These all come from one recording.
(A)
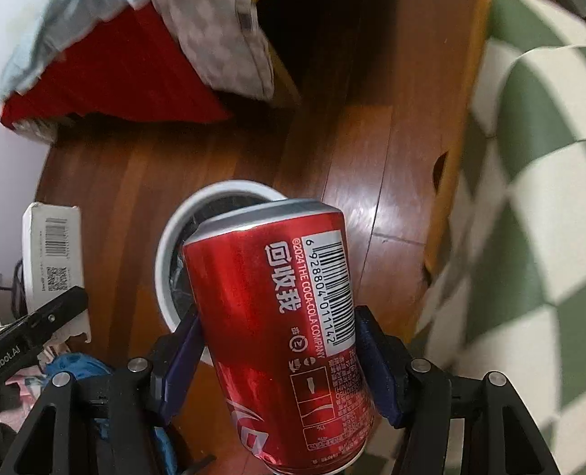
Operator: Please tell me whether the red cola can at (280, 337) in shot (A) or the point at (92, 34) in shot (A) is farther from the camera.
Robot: The point at (92, 34) in shot (A)
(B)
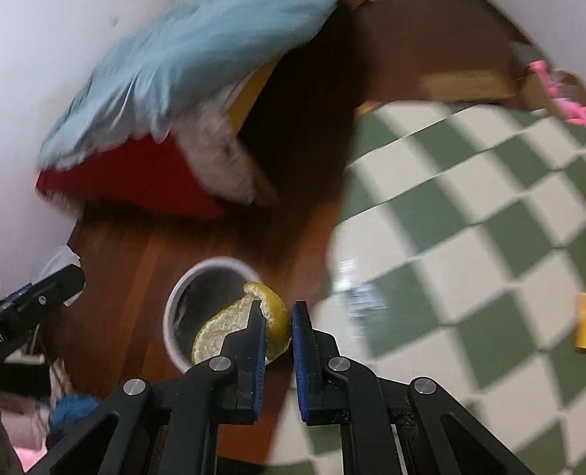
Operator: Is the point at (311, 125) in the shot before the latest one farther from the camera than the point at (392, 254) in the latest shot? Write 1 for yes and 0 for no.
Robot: 1
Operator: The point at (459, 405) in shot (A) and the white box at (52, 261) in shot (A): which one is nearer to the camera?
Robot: The point at (459, 405) in shot (A)
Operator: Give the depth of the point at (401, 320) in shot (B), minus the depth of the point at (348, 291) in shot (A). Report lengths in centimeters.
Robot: 15 centimeters
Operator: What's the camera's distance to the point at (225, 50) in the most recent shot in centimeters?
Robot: 48 centimeters
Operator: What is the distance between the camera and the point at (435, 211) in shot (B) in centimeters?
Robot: 28 centimeters
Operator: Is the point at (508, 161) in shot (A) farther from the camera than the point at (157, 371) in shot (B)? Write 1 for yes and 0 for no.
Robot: 0
